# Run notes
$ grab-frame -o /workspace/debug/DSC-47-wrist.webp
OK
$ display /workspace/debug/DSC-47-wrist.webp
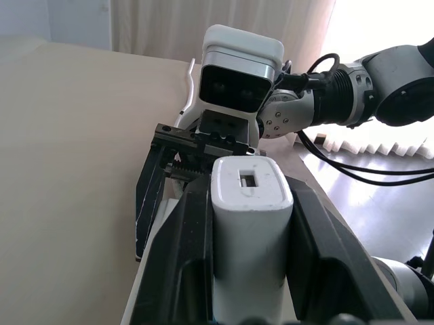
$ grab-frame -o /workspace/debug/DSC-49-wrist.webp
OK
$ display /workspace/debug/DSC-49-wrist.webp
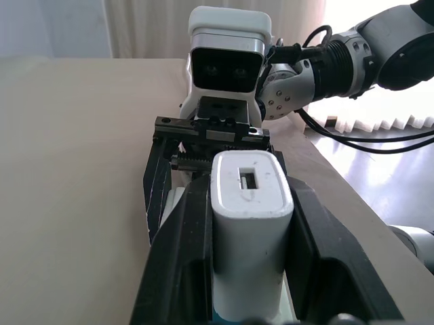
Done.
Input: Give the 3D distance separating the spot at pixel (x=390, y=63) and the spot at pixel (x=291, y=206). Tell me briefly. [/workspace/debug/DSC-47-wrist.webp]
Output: 24 cm
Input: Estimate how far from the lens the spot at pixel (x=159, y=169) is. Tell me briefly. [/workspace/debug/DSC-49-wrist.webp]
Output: 17 cm or so.
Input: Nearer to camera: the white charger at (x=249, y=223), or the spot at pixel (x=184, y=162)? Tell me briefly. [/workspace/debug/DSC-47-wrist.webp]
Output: Should be the white charger at (x=249, y=223).
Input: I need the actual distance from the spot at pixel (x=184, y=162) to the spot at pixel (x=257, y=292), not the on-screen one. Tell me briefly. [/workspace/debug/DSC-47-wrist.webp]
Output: They're about 13 cm apart.
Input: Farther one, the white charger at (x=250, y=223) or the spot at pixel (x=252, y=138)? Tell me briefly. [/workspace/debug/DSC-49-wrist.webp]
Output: Probably the spot at pixel (x=252, y=138).
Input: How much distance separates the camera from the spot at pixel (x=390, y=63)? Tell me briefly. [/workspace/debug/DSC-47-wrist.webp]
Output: That's 24 cm.
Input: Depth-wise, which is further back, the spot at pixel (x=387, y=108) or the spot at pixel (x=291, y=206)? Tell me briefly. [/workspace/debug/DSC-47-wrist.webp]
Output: I think the spot at pixel (x=387, y=108).
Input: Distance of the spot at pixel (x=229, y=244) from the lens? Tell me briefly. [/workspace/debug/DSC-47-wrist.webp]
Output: I'd say 7 cm.
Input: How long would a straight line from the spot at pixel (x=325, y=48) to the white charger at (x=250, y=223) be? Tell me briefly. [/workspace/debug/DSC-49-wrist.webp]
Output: Straight line: 24 cm.
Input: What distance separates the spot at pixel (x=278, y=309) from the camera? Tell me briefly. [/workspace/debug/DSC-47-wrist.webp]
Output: Roughly 8 cm from the viewpoint.
